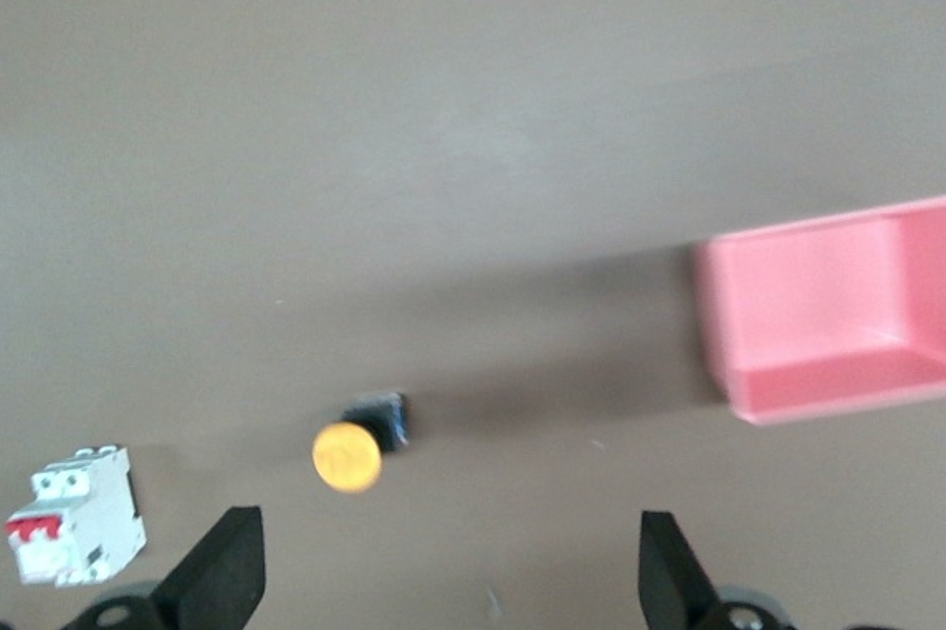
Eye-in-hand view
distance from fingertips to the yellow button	212 mm.
